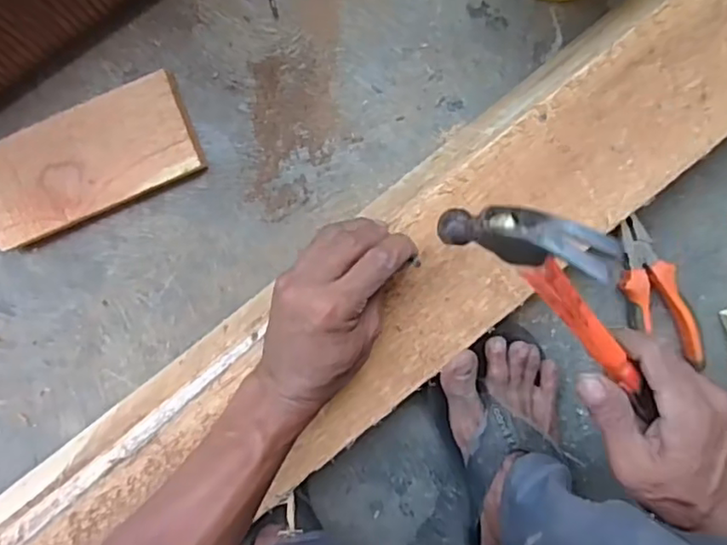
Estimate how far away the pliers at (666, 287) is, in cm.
55.0
